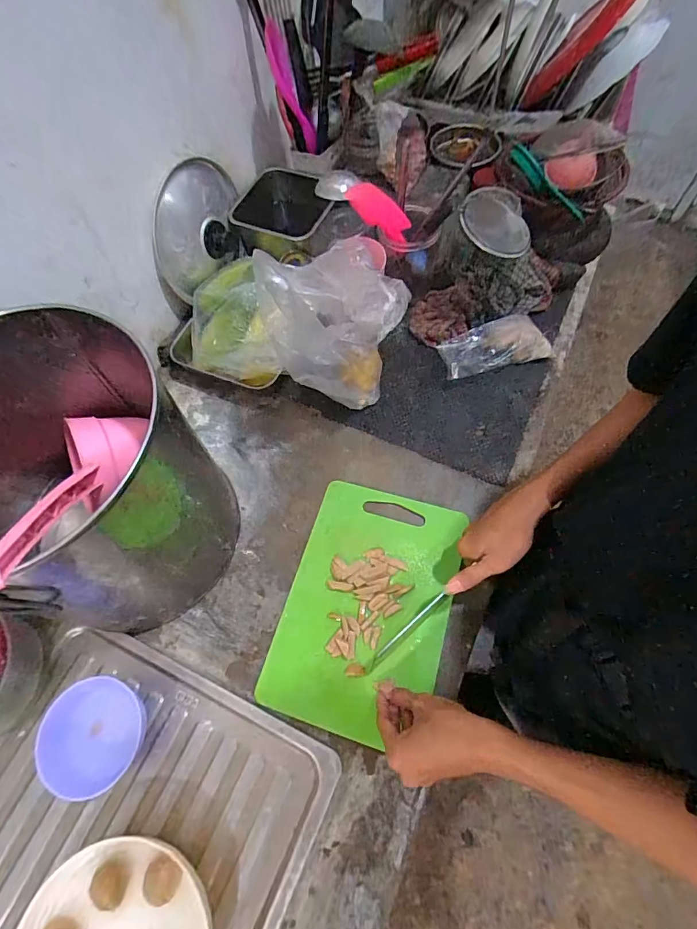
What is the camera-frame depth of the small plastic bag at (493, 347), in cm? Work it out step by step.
Edge pixels: (441, 359), (544, 335)
Real size parallel to the image plane ≈ 16.6 cm
Size in the image = sqrt((544 - 441)^2 + (359 - 335)^2) = 106 px
Focal length ≈ 440 px
Distance from the camera = focal length * real size / size in the image = 440 * 16.6 / 106 = 68.9 cm
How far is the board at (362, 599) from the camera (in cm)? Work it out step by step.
Edge pixels: (415, 499), (330, 733)
Real size parallel to the image plane ≈ 31.8 cm
Size in the image = sqrt((415 - 330)^2 + (733 - 499)^2) = 249 px
Distance from the camera = focal length * real size / size in the image = 440 * 31.8 / 249 = 56.2 cm
